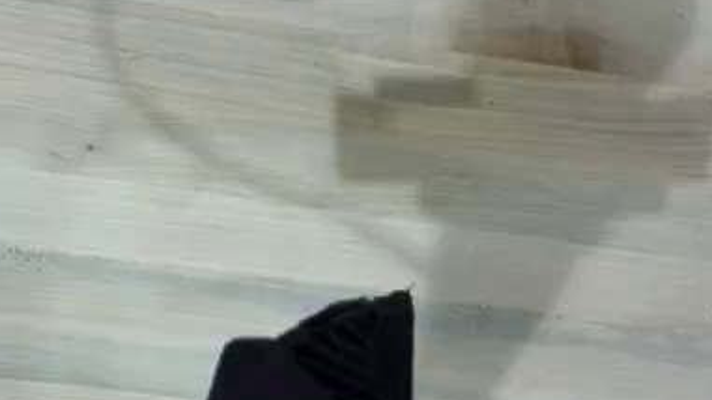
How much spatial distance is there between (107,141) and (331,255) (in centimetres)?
13.0

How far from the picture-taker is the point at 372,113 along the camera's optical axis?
0.351 meters

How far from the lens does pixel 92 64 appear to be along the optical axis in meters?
0.354

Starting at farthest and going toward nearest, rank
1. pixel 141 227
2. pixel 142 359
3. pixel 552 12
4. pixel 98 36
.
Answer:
pixel 142 359 > pixel 141 227 > pixel 98 36 > pixel 552 12

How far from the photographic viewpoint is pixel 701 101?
33.4cm

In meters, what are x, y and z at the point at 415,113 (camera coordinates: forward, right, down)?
(0.349, 0.031, -0.044)

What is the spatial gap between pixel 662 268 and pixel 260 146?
9.04 inches

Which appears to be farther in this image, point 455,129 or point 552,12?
point 455,129

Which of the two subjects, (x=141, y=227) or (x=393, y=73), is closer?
(x=393, y=73)

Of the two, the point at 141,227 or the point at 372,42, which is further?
the point at 141,227

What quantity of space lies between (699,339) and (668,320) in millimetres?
24

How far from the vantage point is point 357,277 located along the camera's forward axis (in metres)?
0.383

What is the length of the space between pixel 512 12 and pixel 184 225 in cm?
20.5

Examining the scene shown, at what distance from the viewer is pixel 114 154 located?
370 millimetres

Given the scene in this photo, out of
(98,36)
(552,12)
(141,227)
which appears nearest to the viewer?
(552,12)

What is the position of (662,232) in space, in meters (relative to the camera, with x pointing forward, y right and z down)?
(0.359, 0.167, 0.017)

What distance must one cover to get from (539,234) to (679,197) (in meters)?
0.076

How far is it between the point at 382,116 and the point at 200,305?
15.3 cm

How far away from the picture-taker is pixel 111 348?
413mm

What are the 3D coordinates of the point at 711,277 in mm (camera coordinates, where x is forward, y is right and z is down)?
(366, 200, 43)

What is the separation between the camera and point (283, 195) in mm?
370

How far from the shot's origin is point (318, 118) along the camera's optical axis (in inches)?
13.93

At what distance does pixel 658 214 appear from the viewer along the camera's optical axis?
1.168 feet
